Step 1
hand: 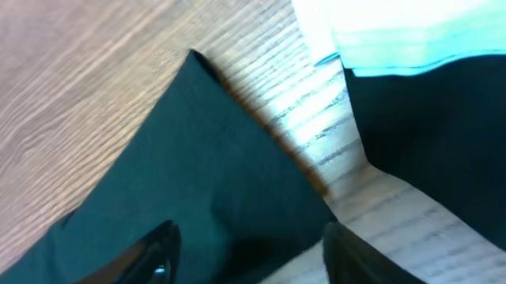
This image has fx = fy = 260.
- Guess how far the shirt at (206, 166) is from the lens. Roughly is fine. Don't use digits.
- Fourteen centimetres
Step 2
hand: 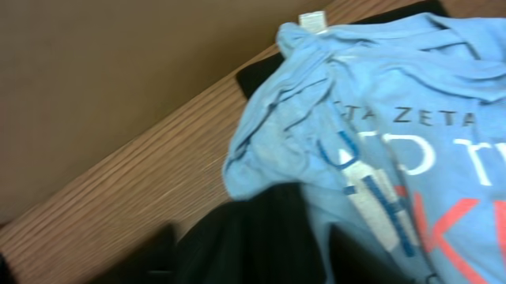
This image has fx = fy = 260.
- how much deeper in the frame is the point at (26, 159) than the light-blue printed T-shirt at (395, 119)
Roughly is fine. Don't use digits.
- Seven centimetres
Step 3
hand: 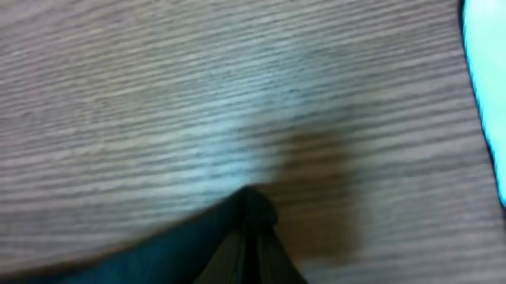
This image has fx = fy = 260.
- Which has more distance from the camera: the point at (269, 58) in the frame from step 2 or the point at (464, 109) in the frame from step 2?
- The point at (269, 58) in the frame from step 2
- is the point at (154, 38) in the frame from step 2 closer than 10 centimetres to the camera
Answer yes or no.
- No
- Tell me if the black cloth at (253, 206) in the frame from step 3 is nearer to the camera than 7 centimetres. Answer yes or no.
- No
